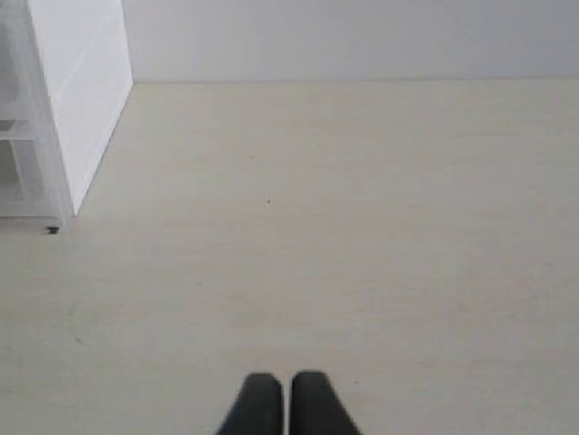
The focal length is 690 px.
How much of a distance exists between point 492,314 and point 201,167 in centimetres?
25.5

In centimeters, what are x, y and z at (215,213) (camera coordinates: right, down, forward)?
(-5.2, -0.2, 49.1)

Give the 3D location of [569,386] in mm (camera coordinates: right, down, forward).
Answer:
(143, 86, 354)

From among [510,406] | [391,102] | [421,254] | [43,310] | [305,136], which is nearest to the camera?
[510,406]

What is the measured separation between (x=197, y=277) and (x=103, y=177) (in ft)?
0.49

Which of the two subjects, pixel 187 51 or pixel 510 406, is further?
pixel 187 51

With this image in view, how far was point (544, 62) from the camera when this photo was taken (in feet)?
2.17

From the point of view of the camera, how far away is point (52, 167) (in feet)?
1.50

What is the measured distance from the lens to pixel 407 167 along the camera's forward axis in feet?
1.79

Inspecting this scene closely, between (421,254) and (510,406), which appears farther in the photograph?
(421,254)

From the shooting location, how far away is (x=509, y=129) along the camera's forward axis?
1.956 feet

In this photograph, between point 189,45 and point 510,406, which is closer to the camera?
point 510,406

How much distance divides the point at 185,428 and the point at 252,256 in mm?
140

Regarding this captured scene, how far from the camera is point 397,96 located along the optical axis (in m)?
0.66

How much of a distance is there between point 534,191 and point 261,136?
0.732 ft

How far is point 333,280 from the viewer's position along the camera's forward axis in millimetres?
427

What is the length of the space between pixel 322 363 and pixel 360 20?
376 mm

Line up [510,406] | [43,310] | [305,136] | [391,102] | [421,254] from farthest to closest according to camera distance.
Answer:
[391,102] > [305,136] > [421,254] > [43,310] > [510,406]

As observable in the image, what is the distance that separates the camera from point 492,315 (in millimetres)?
399

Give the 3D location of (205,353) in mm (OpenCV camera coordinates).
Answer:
(-45, 74, 375)

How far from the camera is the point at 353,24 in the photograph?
64.2cm

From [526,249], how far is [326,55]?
0.963 ft

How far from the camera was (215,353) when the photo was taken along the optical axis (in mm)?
375
